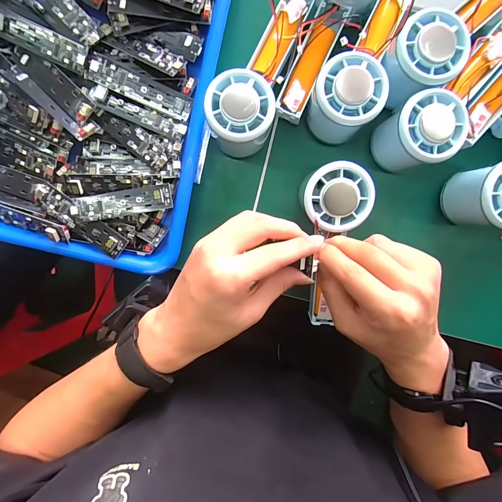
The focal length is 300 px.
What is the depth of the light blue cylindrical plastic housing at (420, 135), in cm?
27.2
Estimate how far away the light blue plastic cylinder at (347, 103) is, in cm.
27.3
